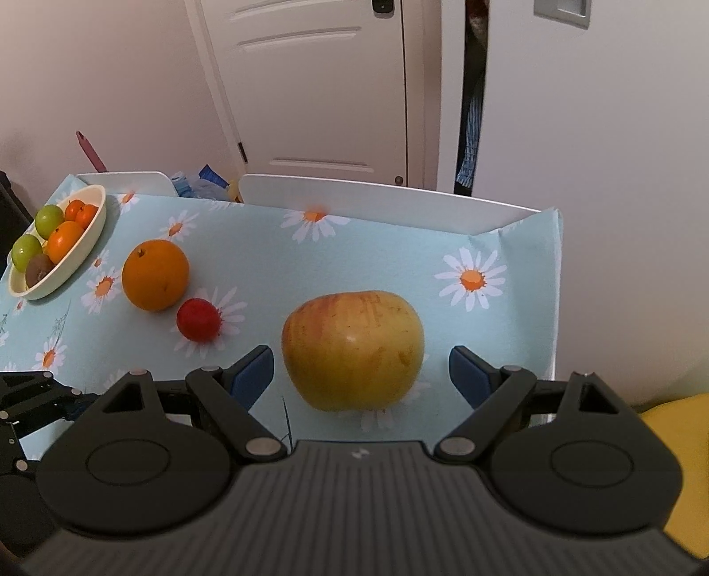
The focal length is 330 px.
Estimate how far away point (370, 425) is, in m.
0.174
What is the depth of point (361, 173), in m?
1.314
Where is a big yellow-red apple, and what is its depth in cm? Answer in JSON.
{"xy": [352, 348], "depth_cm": 13.5}
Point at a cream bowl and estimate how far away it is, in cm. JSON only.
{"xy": [90, 241], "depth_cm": 28.6}
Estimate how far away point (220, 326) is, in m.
0.218
